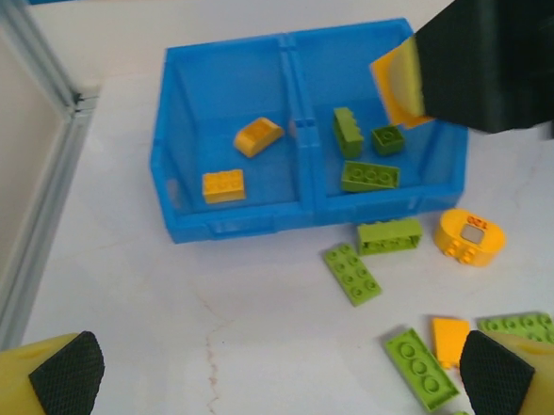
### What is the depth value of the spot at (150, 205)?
It's about 18.2 in away.

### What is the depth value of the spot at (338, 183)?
It's about 18.0 in away.

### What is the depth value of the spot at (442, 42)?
It's about 6.3 in away.

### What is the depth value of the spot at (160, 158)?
It's about 14.1 in away.

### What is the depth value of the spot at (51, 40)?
It's about 22.6 in away.

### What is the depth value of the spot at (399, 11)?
It's about 23.2 in away.

